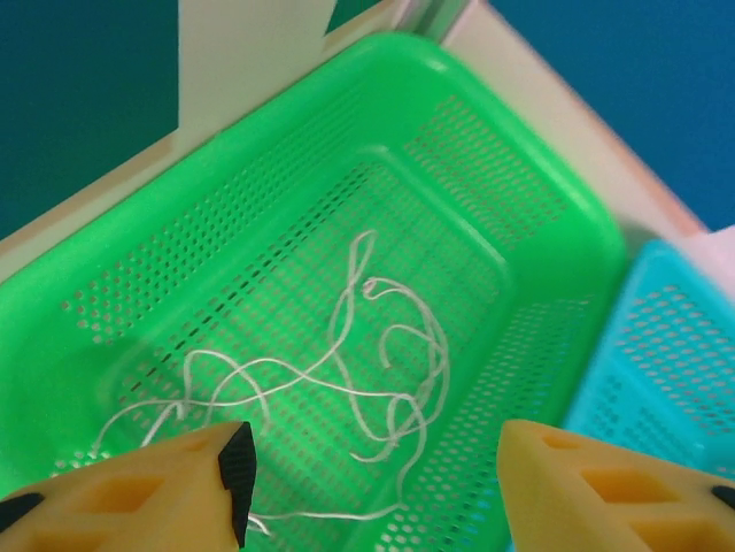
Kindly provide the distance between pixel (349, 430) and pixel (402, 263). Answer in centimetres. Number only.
13.8
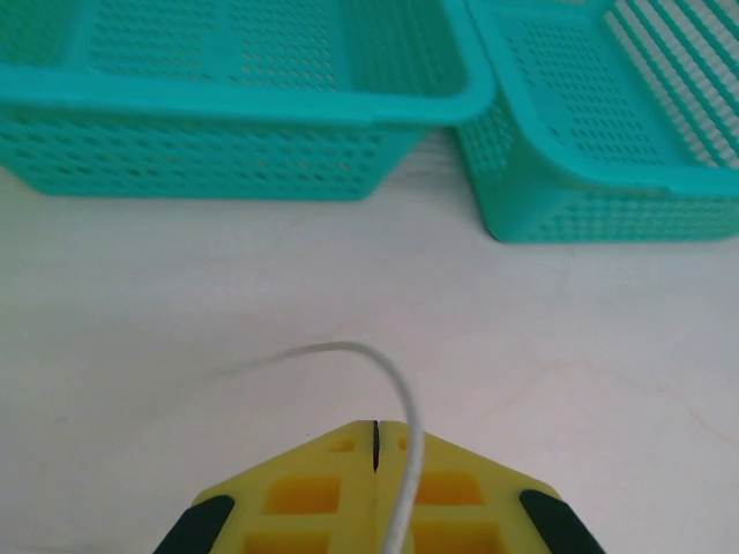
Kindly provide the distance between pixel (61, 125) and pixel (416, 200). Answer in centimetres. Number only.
19.5
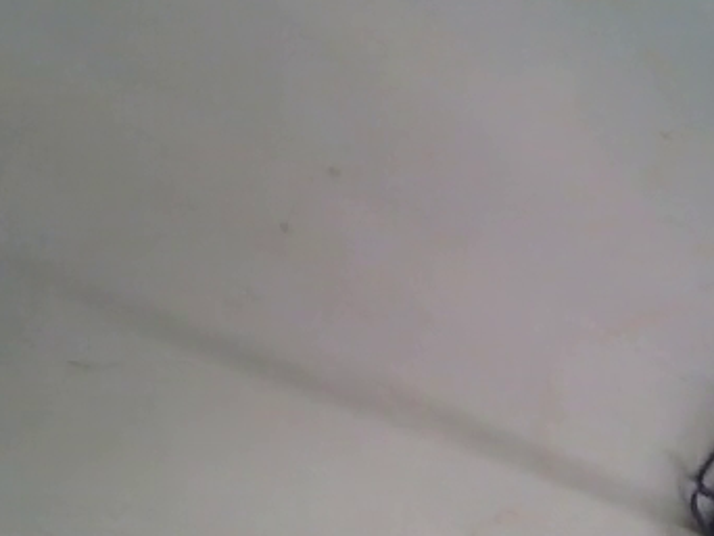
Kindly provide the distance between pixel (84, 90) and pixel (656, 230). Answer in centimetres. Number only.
14.5
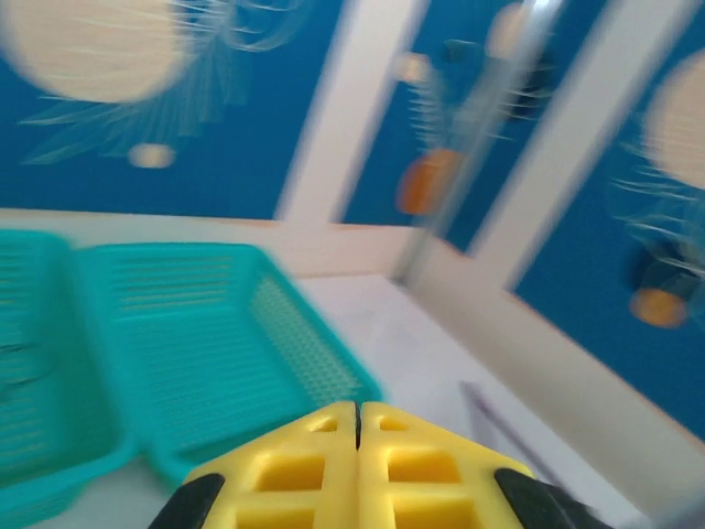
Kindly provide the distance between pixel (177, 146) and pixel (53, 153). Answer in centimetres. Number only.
14.3
